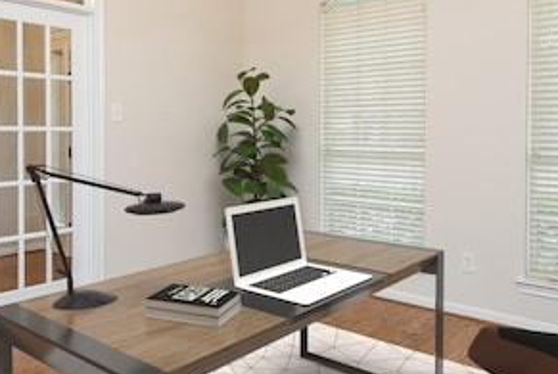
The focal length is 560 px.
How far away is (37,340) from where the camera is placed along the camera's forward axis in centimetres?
147

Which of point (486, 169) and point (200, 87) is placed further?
point (200, 87)

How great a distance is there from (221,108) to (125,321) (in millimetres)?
3177

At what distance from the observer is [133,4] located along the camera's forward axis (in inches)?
149

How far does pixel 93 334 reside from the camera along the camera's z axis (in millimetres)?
1457

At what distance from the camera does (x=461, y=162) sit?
12.1ft

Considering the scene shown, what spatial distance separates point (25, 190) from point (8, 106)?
522mm

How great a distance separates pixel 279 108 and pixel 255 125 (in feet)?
0.76

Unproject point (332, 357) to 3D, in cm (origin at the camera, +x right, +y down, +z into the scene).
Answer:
(27, 89, 305)

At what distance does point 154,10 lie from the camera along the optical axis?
12.9ft

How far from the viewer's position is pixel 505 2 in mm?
3441

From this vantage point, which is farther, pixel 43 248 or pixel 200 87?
pixel 200 87

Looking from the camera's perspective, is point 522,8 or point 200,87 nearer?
point 522,8

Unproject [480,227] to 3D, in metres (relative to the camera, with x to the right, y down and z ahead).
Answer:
(1.25, 0.24, 3.66)

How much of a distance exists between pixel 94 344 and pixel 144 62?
287 cm

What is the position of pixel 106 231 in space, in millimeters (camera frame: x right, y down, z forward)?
(-1185, 295, 3752)

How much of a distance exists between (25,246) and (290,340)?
1.70 metres

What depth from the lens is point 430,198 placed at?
12.6ft

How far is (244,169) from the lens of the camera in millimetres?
4395

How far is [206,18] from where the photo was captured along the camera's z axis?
14.3 ft

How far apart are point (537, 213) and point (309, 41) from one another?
203 cm
